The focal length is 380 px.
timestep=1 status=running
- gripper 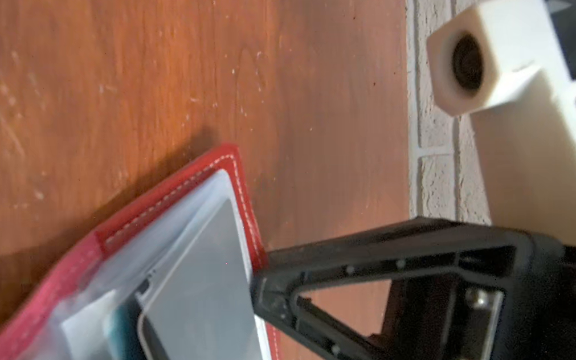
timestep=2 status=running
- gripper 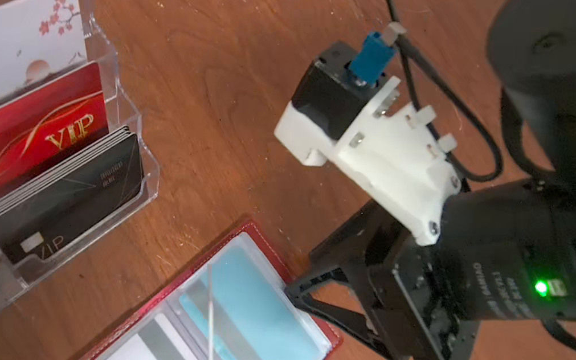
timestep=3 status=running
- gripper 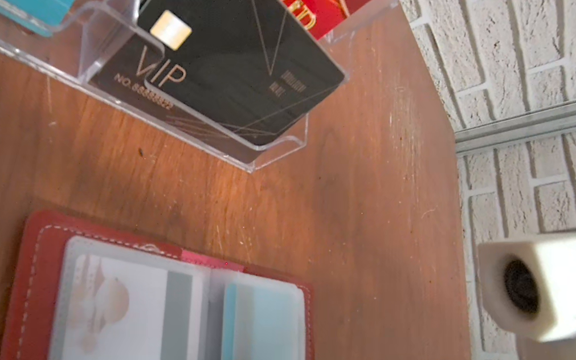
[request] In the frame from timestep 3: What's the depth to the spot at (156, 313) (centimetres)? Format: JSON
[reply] {"answer_cm": 11.9}
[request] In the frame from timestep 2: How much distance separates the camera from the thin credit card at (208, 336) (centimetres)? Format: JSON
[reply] {"answer_cm": 22.4}
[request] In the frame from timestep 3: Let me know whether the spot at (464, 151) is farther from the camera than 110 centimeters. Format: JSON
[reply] {"answer": false}
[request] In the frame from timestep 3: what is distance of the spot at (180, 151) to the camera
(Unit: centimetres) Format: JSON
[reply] {"answer_cm": 15.6}
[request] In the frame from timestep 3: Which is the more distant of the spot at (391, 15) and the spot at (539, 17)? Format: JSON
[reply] {"answer": "spot at (539, 17)"}
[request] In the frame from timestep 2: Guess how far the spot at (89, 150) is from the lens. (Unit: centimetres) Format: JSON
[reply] {"answer_cm": 19.1}
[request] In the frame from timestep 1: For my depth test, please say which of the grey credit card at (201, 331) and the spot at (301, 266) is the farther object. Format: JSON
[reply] {"answer": "spot at (301, 266)"}
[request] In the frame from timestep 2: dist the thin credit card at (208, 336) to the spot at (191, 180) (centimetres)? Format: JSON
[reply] {"answer_cm": 10.3}
